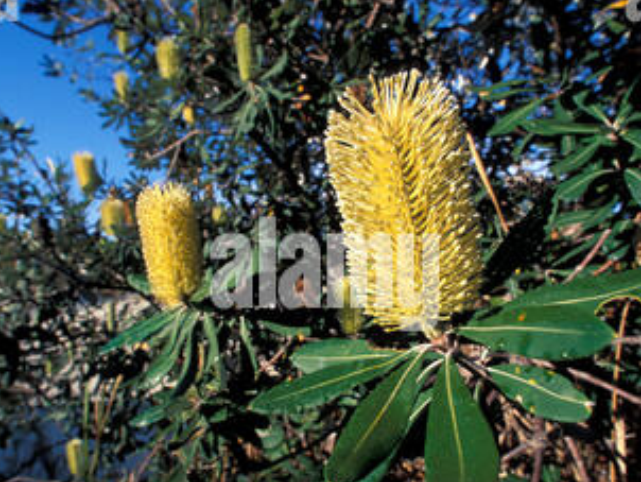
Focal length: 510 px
Judging by the image, how wide do you think the small yellow flower cone at (x=406, y=202) is, in millimeters?
Answer:
59 millimetres
For this image, determine the depth of the small yellow flower cone at (x=406, y=202). (in millimeters)
Answer:
225 millimetres
Find the depth of the elongated leaf at (x=633, y=285). (in millimeters)
Answer:
213 millimetres
